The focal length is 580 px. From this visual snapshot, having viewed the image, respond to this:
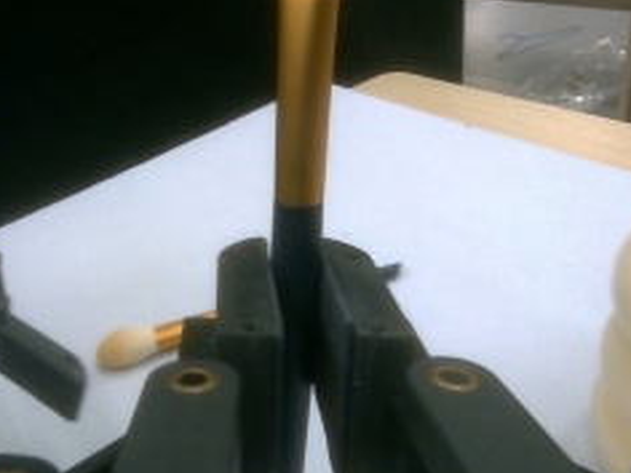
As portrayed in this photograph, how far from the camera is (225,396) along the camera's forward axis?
63 mm

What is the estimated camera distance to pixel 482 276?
340mm

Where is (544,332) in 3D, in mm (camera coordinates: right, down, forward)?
(110, 47, 301)

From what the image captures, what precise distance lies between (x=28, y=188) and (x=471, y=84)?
5.572ft

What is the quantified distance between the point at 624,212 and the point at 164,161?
362 millimetres

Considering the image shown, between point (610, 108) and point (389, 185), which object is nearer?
point (389, 185)

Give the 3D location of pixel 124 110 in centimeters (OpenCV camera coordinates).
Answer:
(-27.5, -18.1, 80.7)

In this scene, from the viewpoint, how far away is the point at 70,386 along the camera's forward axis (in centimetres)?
18.5

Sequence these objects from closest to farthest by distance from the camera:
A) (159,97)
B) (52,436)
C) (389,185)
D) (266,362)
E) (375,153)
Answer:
(266,362), (52,436), (389,185), (375,153), (159,97)

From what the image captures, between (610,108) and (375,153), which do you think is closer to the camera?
(375,153)

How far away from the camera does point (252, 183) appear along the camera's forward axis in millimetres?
468

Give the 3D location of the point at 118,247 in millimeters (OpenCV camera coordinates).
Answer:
(-147, 8, 420)

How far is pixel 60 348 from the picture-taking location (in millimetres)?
189

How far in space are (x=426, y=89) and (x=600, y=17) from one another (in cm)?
201.3

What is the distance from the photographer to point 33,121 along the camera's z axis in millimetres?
723

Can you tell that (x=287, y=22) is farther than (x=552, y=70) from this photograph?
No

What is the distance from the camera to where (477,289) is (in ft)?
1.090

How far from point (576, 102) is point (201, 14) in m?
1.325

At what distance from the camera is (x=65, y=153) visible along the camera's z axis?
767 millimetres

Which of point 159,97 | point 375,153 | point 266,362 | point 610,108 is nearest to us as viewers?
point 266,362

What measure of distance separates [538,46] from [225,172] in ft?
6.694

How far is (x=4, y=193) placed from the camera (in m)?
0.724

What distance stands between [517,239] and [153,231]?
0.822ft
